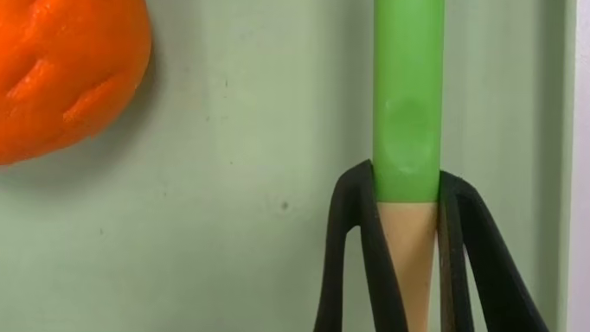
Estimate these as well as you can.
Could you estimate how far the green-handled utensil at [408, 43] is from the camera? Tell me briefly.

About 10.7 centimetres.

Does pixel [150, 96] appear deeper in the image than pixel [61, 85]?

Yep

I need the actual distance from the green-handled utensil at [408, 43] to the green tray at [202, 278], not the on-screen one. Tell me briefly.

Looks like 11.9 centimetres.

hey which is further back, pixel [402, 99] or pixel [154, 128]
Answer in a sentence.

Pixel [154, 128] is the farther one.

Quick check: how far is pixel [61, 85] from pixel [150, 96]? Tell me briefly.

About 5.5 centimetres, straight-line.

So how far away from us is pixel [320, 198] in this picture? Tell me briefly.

About 17.8 centimetres from the camera.

